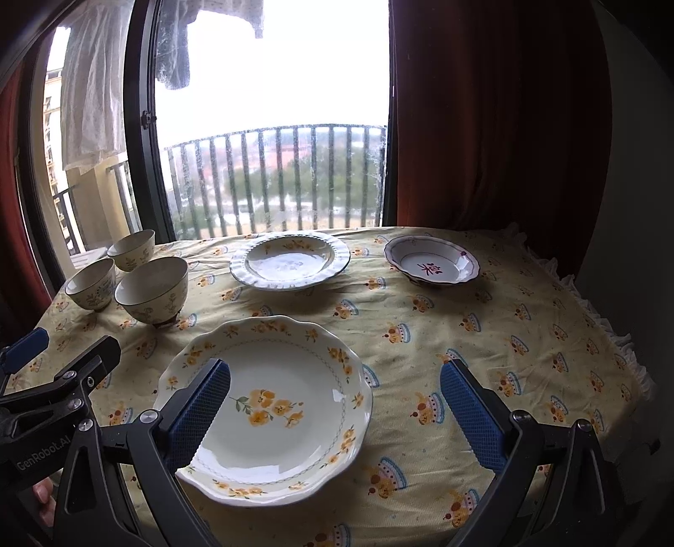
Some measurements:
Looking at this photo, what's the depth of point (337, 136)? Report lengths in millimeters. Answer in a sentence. Point (337, 136) has a depth from the camera of 647 mm.
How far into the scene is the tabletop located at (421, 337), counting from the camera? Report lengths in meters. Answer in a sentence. The range from the camera to the tabletop located at (421, 337) is 0.319 m.
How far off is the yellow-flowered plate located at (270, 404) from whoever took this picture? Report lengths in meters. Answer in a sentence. From the lens, the yellow-flowered plate located at (270, 404) is about 0.236 m away.
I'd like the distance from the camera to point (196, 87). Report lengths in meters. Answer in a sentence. The camera is separated from point (196, 87) by 0.500 m.
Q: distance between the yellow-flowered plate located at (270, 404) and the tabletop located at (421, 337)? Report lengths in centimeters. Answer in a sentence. The segment joining the yellow-flowered plate located at (270, 404) and the tabletop located at (421, 337) has a length of 20.3 cm.
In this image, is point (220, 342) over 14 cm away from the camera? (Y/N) Y.
